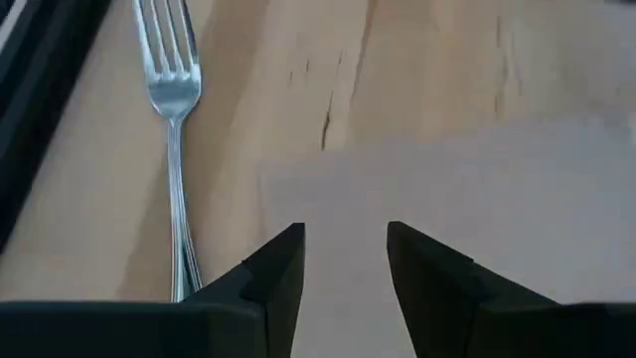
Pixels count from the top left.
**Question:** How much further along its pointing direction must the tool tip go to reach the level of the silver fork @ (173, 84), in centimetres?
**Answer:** 7.8 centimetres

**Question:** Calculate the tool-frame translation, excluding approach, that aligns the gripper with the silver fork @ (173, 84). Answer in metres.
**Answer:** Left by 0.087 metres / up by 0.046 metres

